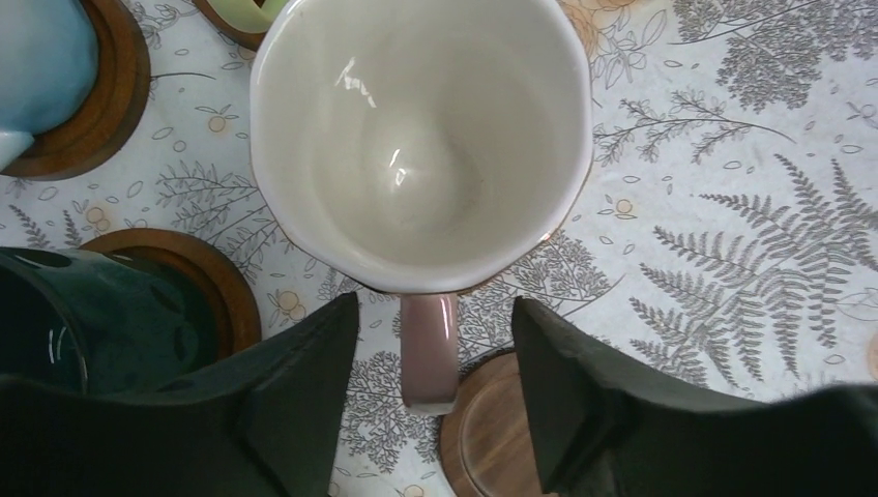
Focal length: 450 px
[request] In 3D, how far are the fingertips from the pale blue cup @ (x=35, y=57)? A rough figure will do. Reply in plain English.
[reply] The straight-line distance between the gripper tips and the pale blue cup @ (x=35, y=57) is 197 millimetres.
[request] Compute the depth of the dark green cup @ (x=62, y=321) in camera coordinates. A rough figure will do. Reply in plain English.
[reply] The dark green cup @ (x=62, y=321) sits 131 millimetres from the camera.
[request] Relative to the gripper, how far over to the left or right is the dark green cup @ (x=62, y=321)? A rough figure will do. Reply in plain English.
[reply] With respect to the gripper tips, the lateral displacement of the dark green cup @ (x=62, y=321) is 110 millimetres left.
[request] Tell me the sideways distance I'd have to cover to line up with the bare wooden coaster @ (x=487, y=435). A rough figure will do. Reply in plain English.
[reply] Relative to the jaws, the side-to-side position of the bare wooden coaster @ (x=487, y=435) is 25 millimetres right.
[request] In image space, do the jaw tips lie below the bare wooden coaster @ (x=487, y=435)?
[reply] No.
